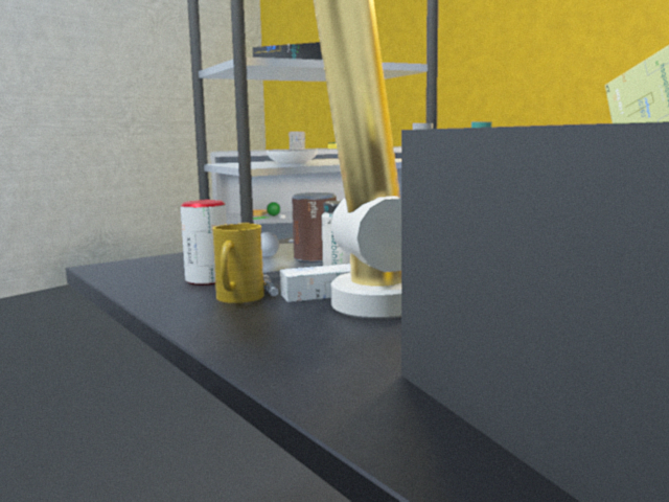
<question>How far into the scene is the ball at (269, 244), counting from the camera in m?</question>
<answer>Looks like 1.049 meters.</answer>
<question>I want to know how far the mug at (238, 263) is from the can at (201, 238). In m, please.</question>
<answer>0.120 meters</answer>
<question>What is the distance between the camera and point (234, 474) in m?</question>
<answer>It's 1.819 meters away.</answer>
